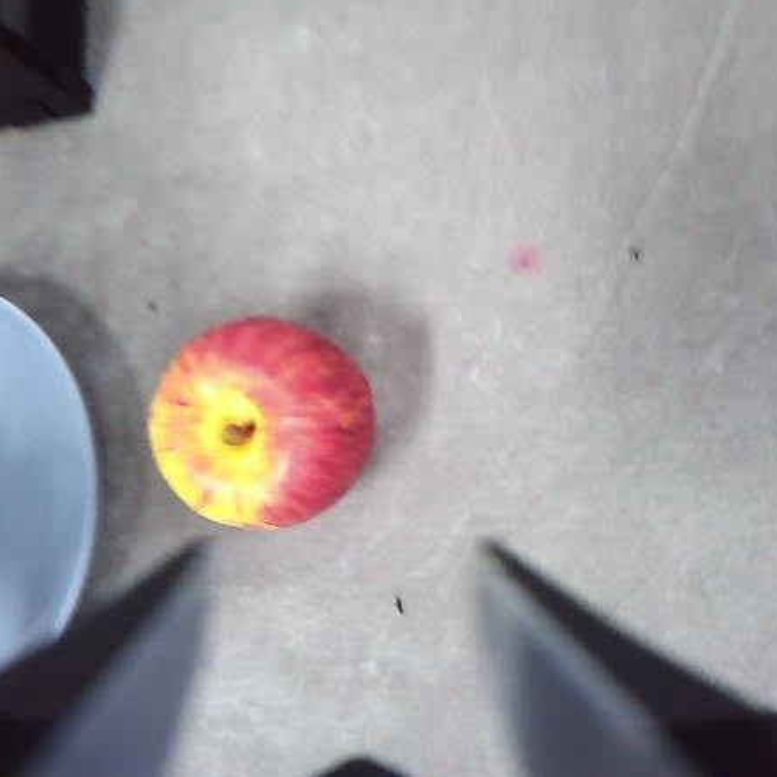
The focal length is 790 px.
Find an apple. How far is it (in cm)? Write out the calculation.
Pixel: (265, 421)
Endpoints: (185, 347), (338, 500)
Apparent size = sqrt((338 - 185)^2 + (500 - 347)^2) = 216 px
Real size ≈ 7.2 cm
Depth = focal length * real size / apparent size = 790 * 7.2 / 216 = 26.3 cm
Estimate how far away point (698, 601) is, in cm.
25.5
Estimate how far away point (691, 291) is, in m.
0.269
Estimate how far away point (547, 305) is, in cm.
28.5
